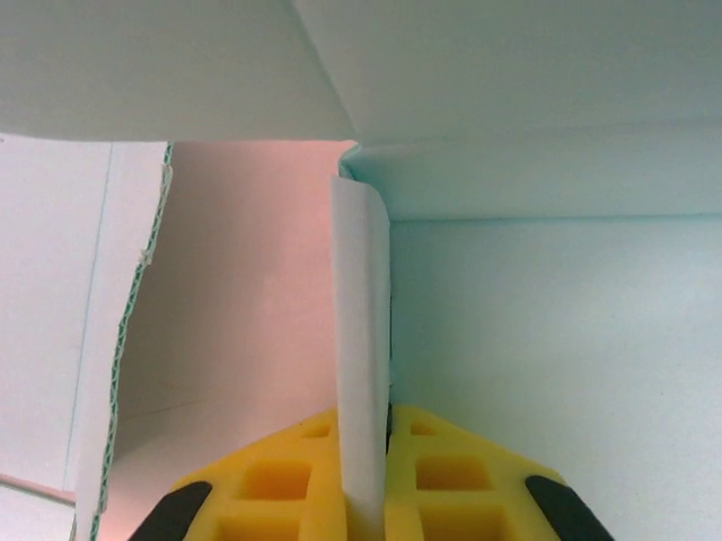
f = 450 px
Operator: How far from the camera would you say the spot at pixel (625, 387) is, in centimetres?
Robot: Along the camera's viewing axis, the spot at pixel (625, 387) is 9.2 cm out.
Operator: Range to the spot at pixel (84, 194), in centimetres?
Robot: Measured from the camera, the spot at pixel (84, 194) is 11.5 cm away.
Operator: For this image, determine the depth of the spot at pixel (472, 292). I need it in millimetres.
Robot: The camera is separated from the spot at pixel (472, 292) by 96 mm.
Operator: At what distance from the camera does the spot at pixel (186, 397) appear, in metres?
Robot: The camera is separated from the spot at pixel (186, 397) by 0.108 m.
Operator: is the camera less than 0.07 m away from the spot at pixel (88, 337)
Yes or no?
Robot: No
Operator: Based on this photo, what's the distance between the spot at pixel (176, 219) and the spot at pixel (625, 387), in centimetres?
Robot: distance from the spot at pixel (176, 219) to the spot at pixel (625, 387) is roughly 10.9 cm
